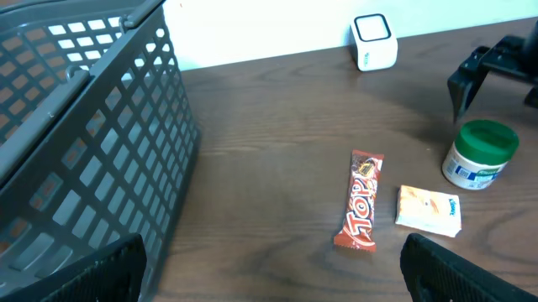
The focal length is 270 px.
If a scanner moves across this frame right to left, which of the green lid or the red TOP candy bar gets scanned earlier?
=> the green lid
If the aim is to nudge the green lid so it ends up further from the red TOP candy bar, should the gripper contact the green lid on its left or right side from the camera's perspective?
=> left
